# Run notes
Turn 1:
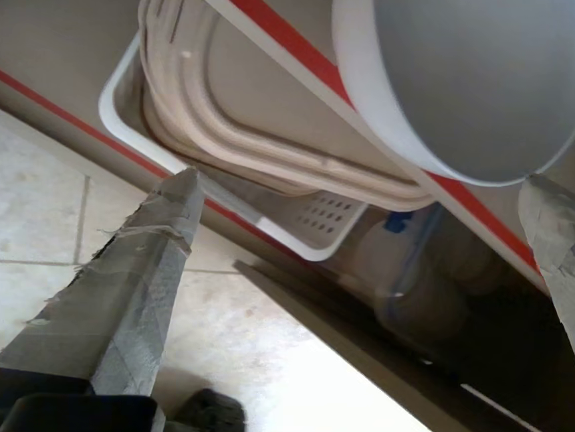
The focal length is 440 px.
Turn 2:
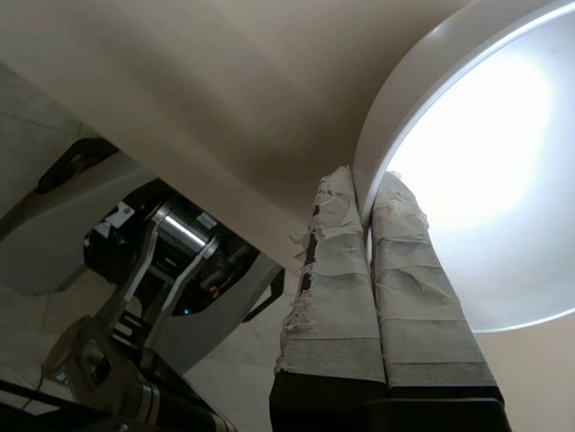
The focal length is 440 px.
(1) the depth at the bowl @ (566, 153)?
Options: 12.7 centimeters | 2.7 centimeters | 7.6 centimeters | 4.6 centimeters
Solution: 12.7 centimeters
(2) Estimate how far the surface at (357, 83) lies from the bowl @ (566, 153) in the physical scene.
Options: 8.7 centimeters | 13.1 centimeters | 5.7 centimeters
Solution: 8.7 centimeters
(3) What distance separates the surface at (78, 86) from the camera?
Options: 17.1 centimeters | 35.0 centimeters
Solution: 17.1 centimeters
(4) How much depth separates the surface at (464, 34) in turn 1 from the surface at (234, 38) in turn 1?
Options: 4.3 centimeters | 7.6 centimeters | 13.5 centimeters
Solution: 7.6 centimeters
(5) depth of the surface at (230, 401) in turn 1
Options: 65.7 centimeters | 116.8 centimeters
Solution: 65.7 centimeters
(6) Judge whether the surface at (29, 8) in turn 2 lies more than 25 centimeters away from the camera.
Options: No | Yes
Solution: No
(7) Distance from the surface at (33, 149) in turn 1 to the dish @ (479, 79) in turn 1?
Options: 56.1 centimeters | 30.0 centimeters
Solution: 56.1 centimeters
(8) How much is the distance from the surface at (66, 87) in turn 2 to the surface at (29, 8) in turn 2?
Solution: 2.7 centimeters.
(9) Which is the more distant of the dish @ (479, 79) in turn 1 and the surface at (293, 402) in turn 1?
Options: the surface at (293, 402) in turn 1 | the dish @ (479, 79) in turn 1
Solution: the surface at (293, 402) in turn 1
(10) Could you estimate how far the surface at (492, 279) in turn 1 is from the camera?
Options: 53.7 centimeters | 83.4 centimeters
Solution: 53.7 centimeters
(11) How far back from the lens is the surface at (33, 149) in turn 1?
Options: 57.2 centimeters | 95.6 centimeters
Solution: 57.2 centimeters
